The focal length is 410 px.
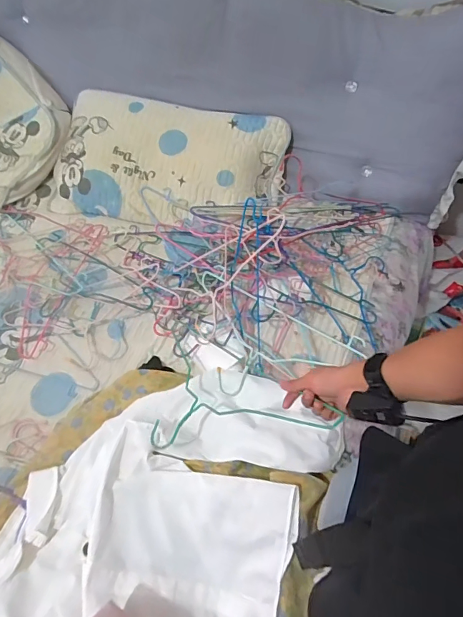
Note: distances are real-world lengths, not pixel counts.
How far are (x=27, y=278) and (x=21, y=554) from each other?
1.968 feet

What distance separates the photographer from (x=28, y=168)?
1106 millimetres

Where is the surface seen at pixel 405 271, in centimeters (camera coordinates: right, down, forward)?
(44.6, -10.2, 103.5)

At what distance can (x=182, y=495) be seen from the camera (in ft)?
2.46

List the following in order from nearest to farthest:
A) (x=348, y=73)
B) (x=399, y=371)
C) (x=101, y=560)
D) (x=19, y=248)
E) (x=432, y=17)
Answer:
(x=399, y=371), (x=101, y=560), (x=432, y=17), (x=348, y=73), (x=19, y=248)

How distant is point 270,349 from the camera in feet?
3.16

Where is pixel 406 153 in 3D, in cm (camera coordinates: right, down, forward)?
(46.4, -41.4, 102.5)

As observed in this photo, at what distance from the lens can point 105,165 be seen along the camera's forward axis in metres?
1.07

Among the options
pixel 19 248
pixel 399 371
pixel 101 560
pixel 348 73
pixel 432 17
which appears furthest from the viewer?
pixel 19 248

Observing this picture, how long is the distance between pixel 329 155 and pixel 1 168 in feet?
2.95

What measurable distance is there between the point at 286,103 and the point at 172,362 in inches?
29.65

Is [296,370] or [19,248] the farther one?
[19,248]

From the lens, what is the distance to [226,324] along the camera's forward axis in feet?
2.95

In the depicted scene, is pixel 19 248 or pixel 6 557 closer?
pixel 6 557

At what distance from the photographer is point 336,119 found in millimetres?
1061

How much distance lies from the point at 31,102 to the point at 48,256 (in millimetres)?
545

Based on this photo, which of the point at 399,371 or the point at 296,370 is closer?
the point at 399,371

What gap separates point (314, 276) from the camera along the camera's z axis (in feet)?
3.16

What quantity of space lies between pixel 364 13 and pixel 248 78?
1.064ft

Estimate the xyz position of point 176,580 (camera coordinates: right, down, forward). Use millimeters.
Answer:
(-84, 411, 710)

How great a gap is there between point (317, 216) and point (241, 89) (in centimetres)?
41.7

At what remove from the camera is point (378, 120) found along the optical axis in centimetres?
103.2

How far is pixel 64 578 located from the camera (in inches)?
26.99
